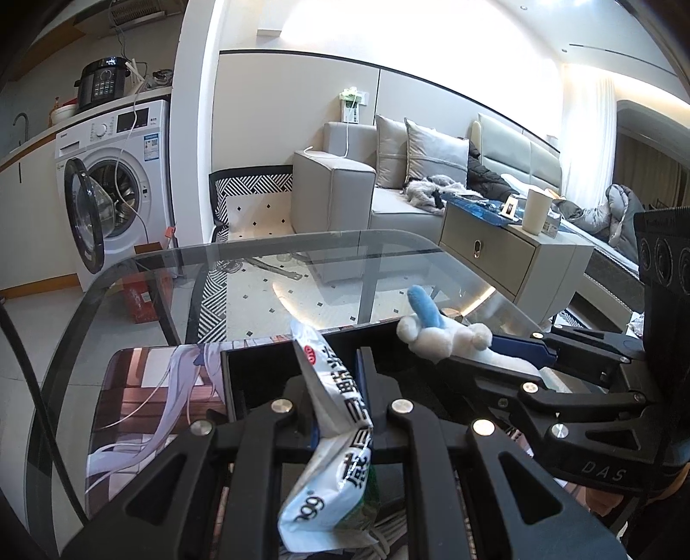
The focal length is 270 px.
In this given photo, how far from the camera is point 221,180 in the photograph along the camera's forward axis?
138.4cm

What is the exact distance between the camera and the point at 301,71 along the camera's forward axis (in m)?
1.20

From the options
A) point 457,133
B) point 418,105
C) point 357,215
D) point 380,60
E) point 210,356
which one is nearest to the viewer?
point 210,356

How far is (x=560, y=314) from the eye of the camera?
1.14 m

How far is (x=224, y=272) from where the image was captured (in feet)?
1.28

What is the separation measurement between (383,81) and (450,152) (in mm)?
692

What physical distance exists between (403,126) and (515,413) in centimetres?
162.9

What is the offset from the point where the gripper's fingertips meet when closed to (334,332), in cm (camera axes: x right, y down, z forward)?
(-0.6, -0.3, 4.9)

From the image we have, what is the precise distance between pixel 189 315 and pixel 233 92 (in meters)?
1.51

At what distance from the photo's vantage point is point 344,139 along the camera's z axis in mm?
1421

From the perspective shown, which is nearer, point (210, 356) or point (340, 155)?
point (210, 356)

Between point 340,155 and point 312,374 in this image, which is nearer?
point 312,374

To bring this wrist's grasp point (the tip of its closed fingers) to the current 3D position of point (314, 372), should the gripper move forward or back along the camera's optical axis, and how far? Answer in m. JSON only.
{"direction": "back", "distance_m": 0.050}

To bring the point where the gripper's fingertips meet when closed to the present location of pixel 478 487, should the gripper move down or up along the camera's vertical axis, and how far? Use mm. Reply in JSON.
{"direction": "down", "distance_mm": 18}

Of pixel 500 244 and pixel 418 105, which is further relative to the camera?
pixel 418 105

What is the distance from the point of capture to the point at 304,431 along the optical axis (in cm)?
7.1

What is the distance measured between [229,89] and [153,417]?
165.4cm

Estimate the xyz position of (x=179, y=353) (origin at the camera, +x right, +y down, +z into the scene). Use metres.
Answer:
(-0.171, 0.070, 0.231)

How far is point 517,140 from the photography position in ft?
5.95

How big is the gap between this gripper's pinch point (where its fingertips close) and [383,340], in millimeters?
76

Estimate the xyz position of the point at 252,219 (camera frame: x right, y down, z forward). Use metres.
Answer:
(-0.597, -0.437, 1.622)

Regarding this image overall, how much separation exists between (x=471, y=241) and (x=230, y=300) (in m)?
0.79

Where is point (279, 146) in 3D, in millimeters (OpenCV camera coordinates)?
(-392, -860, 1431)

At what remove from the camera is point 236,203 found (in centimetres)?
151.6

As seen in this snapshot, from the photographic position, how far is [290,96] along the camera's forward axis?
1.27m

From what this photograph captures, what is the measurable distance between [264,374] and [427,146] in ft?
4.92

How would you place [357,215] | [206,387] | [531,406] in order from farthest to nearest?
[357,215], [206,387], [531,406]
